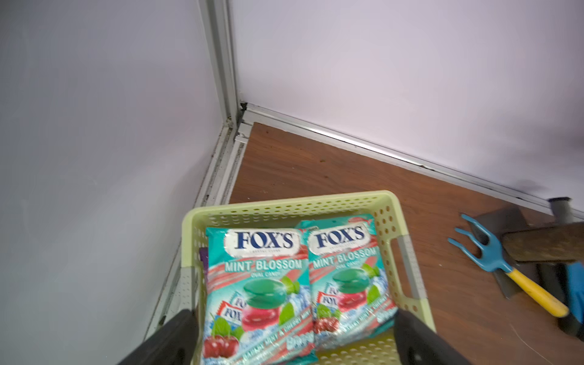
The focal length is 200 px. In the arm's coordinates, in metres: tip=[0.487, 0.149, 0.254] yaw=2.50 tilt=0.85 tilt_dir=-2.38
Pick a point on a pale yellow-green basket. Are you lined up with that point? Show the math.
Pale yellow-green basket: pixel (285, 202)
Going straight down, the gripper lands at: (267, 291)
Gap right in the image ≈ 0.020 m
Gap up in the image ≈ 0.101 m
Image right, in the arm's axes = (cos(yaw), sin(yaw)) = (cos(2.50), sin(2.50)) = (-0.801, 0.598)
Image up, in the arm's axes = (-sin(yaw), cos(yaw)) = (-0.598, -0.801)
Move = gap right × image right + gap up × image up = 0.020 × (-0.801, 0.598) + 0.101 × (-0.598, -0.801) = (-0.076, -0.069) m
New position = tip + move = (0.487, 0.149) + (-0.076, -0.069) = (0.411, 0.080) m
Distance to move = √((-0.076)² + (-0.069)²) = 0.103 m
Lined up (within 0.02 m)? 0.103 ≥ 0.02, so no
